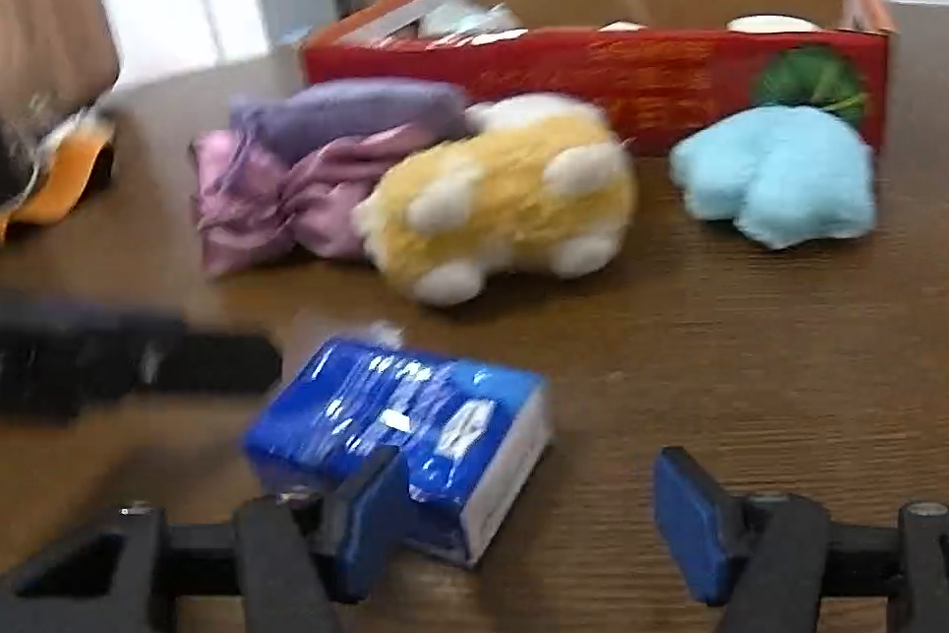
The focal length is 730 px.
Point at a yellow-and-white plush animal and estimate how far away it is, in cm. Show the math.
Position in the image: (541, 194)
Opposite edges: (357, 229), (631, 168)
Size in the image = sqrt((631 - 357)^2 + (229 - 168)^2) = 281 px
Real size ≈ 10.7 cm
Depth = focal length * real size / size in the image = 730 * 10.7 / 281 = 27.8 cm
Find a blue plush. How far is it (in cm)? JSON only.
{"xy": [787, 176], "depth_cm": 27.7}
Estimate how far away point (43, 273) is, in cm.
36.7
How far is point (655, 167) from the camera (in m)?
0.360
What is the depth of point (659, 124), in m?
0.360
